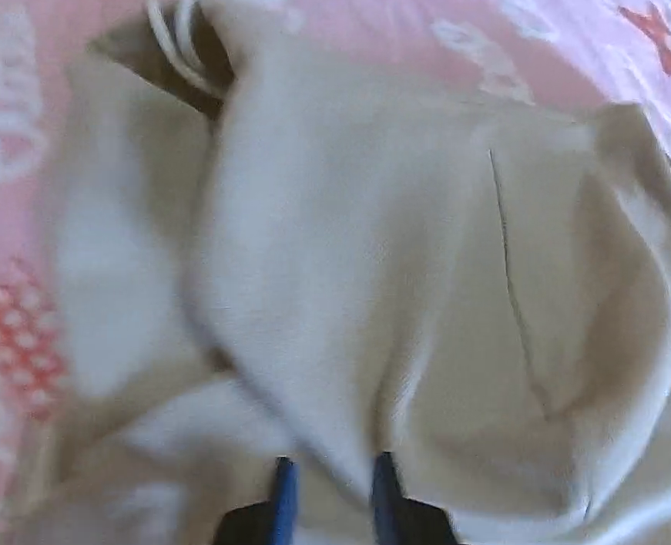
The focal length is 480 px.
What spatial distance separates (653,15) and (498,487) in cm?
65.9

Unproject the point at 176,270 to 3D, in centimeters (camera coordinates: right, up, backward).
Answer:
(-7.5, 0.2, -21.4)

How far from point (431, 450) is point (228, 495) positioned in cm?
9.3

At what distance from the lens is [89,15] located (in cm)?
28.8

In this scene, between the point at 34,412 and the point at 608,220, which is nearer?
the point at 34,412

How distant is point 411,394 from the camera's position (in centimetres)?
20.4

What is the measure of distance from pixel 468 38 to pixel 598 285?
228mm

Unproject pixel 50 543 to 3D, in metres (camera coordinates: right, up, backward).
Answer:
(-0.136, -0.121, -0.164)

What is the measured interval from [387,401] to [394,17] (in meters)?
0.298

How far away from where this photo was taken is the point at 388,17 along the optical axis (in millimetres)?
336

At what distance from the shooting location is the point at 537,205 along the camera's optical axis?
260 millimetres

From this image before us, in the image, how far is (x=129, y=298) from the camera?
8.17 inches

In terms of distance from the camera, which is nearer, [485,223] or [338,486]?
[338,486]

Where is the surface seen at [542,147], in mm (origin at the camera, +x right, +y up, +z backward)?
(132, 85, -276)

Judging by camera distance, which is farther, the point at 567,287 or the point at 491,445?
the point at 567,287

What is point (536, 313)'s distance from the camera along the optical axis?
0.239 meters

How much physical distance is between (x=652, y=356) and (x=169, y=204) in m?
0.262

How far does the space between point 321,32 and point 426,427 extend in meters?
0.276

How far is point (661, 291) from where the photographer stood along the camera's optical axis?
0.740ft

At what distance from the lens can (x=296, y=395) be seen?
7.64 inches

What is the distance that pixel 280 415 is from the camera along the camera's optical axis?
19.6cm
